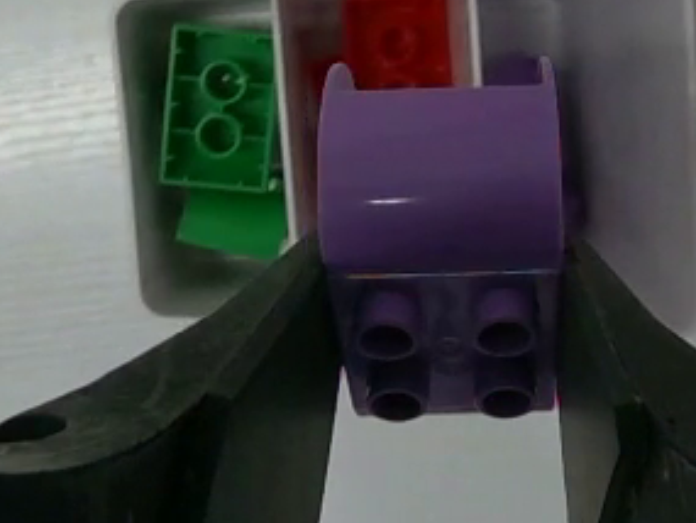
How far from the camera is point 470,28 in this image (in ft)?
0.757

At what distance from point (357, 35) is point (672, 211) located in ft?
0.388

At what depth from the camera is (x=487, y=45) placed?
1.098ft

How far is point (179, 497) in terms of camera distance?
75mm

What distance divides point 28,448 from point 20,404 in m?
0.308

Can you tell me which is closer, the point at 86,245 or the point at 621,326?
the point at 621,326

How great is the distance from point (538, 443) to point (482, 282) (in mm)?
254

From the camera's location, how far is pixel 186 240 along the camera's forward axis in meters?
0.303

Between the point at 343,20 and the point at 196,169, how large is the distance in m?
0.065

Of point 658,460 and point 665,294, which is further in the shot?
point 665,294

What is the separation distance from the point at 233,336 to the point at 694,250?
0.145 meters

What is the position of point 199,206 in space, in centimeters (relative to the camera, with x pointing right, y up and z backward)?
(-4.4, 1.8, -30.1)

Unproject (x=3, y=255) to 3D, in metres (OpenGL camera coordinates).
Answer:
(-0.119, 0.004, -0.356)

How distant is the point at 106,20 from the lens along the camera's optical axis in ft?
1.114

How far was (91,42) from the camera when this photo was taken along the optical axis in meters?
0.341

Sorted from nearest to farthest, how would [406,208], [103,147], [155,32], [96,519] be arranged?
[96,519] → [406,208] → [155,32] → [103,147]

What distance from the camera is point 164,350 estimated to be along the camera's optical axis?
10.3 cm

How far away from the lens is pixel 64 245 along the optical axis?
0.355 metres

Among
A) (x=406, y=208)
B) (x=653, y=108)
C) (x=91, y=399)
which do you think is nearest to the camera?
(x=91, y=399)

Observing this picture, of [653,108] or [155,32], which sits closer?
[653,108]

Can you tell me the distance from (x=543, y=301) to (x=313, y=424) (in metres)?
0.035

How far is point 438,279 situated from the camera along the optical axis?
0.130 metres

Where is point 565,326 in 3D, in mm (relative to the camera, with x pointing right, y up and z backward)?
(29, -9, -129)
